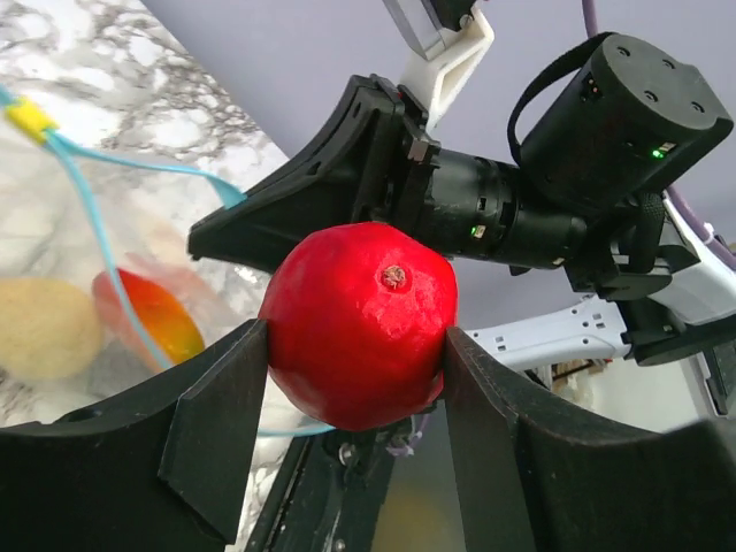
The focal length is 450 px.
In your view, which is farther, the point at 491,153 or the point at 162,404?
the point at 491,153

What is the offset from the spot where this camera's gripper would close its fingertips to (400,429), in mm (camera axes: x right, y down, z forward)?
(48, 189, 482)

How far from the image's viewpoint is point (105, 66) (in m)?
0.529

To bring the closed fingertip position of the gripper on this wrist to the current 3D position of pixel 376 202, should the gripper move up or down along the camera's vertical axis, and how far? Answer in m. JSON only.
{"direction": "up", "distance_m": 0.055}

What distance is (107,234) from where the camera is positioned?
44.6 cm

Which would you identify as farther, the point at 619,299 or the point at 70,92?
the point at 70,92

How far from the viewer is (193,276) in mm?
499

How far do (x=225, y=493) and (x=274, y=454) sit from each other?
0.408 m

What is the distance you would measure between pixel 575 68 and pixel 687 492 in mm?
214

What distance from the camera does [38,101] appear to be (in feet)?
1.478

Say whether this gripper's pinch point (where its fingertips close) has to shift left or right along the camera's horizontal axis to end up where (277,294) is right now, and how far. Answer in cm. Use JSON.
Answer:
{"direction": "left", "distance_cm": 2.4}

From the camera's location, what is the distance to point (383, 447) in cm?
59.7

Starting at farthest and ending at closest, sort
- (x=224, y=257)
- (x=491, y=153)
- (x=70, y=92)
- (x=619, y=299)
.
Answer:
1. (x=491, y=153)
2. (x=70, y=92)
3. (x=619, y=299)
4. (x=224, y=257)

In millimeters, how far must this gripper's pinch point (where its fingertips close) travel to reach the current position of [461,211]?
101

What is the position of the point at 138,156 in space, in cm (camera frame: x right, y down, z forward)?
(-26.6, -14.2, 51.0)

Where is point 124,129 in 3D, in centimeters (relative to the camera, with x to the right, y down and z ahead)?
(-28.3, -17.5, 51.3)

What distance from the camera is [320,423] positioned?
0.535 m

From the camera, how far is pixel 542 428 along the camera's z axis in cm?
6.6

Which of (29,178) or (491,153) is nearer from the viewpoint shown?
(29,178)

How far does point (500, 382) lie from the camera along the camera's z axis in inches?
3.72

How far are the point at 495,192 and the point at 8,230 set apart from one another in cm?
40.6

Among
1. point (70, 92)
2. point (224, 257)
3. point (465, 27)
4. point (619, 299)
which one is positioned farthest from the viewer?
point (70, 92)

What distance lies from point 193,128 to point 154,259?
21.5 cm

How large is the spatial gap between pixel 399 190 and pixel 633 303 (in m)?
0.371

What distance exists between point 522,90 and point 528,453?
2.119 feet

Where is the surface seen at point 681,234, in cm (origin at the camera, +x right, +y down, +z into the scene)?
(19.3, -2.9, 27.7)

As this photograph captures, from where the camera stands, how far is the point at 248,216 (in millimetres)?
220
